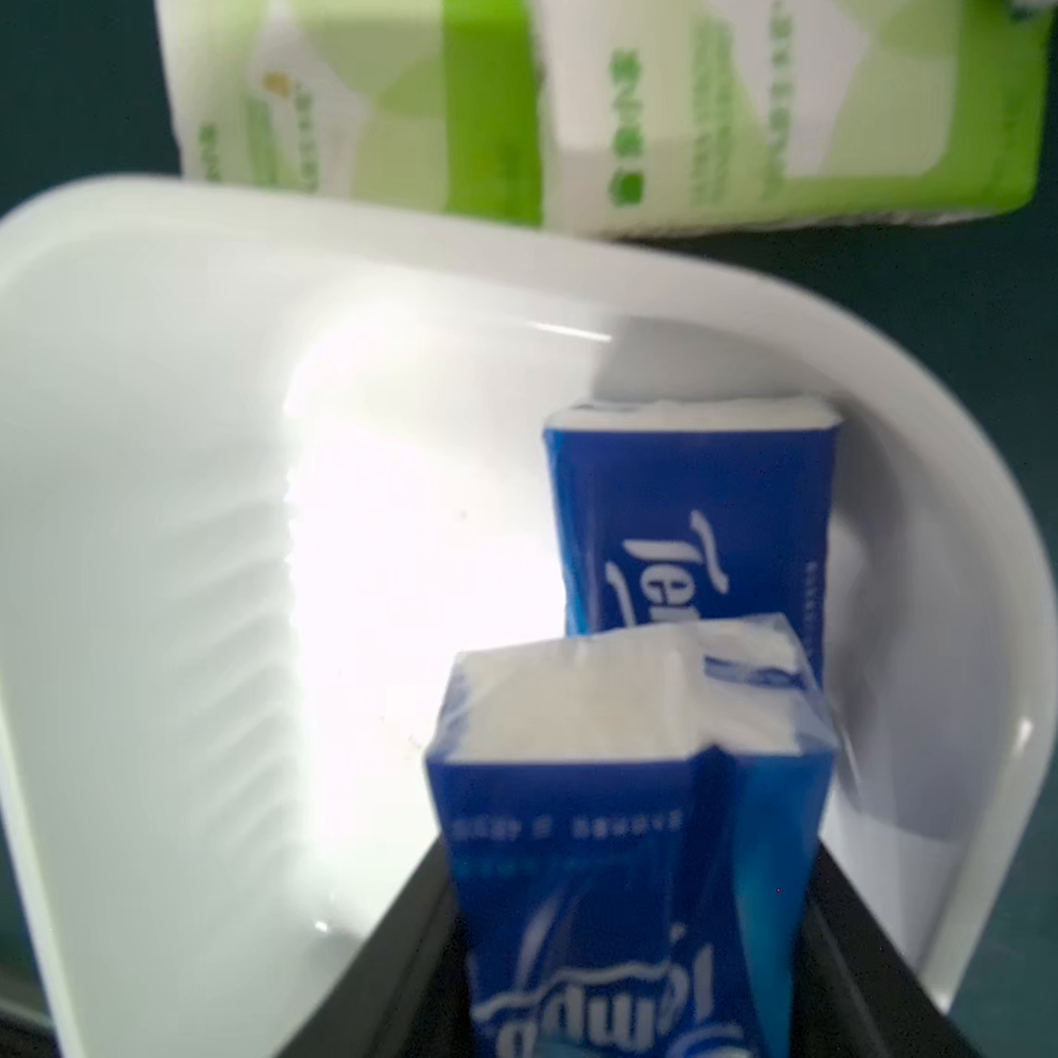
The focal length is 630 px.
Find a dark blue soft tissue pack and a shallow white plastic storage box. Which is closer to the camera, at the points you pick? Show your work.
Dark blue soft tissue pack: at (628, 758), depth ≈ 5.9 cm
Shallow white plastic storage box: at (244, 390), depth ≈ 14.2 cm
Compare the depths: 5.9 < 14.2
Closer to the camera: dark blue soft tissue pack
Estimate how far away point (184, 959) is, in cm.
15.6
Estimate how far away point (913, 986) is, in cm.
6.1
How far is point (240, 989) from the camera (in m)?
0.173
